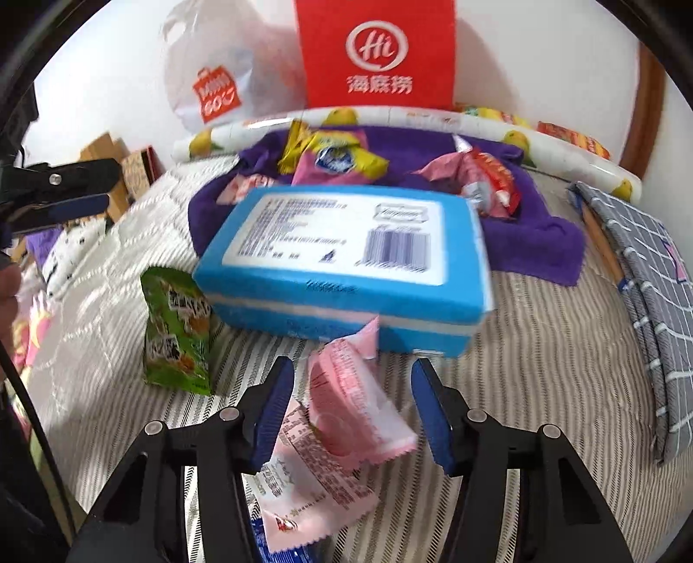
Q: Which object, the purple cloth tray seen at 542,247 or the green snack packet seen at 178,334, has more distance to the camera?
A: The purple cloth tray.
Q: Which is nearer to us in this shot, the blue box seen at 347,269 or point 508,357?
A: The blue box seen at 347,269.
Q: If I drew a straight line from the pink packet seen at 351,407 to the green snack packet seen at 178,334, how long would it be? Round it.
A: Approx. 4 inches.
